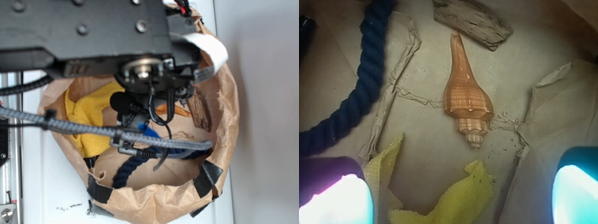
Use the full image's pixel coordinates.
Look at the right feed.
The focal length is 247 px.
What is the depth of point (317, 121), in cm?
17.9
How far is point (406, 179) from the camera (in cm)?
17.9
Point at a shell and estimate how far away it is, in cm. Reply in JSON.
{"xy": [467, 98], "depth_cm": 16.1}
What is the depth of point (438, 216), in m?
0.151
